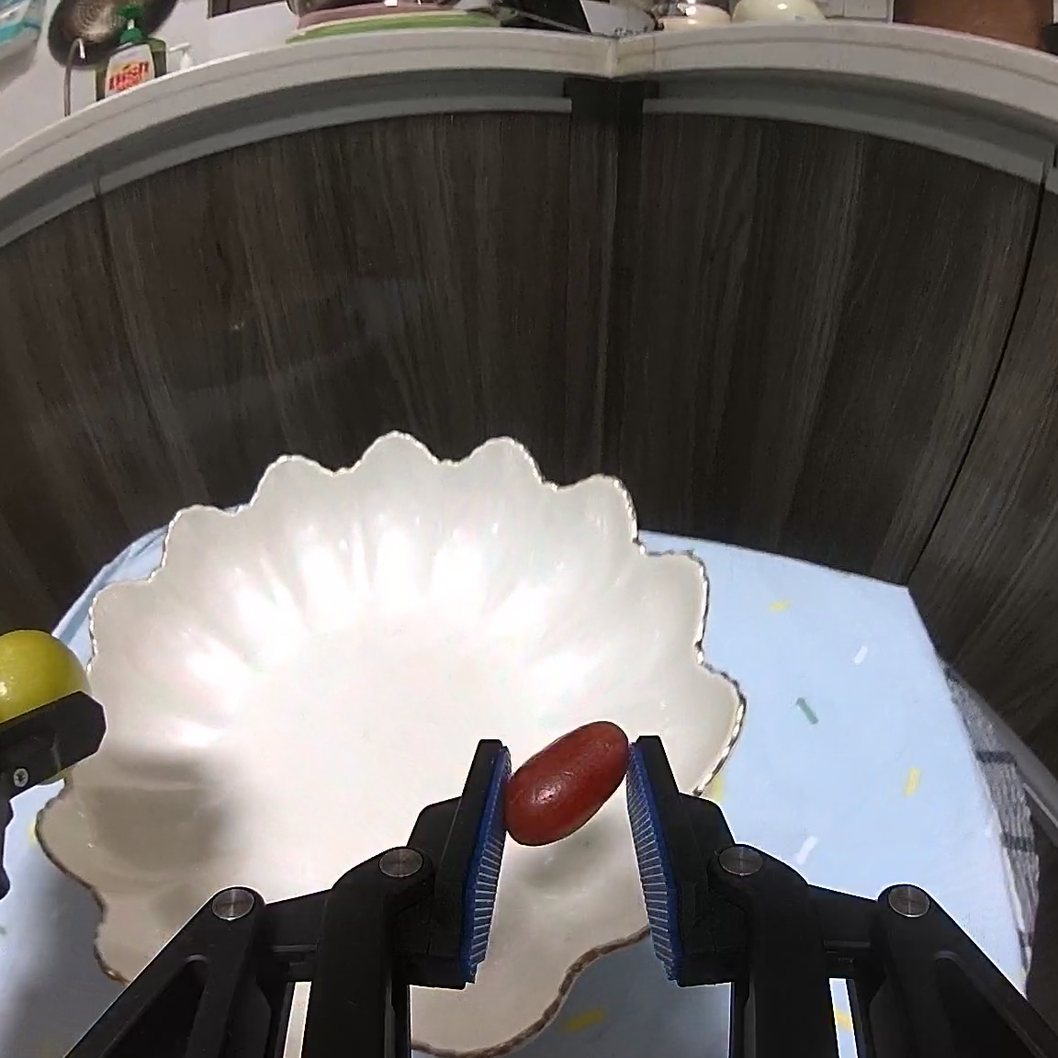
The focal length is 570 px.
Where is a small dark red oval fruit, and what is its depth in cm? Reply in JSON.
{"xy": [564, 796], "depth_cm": 10.3}
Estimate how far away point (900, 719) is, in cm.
24.2
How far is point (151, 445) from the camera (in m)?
0.367
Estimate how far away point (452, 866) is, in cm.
7.3
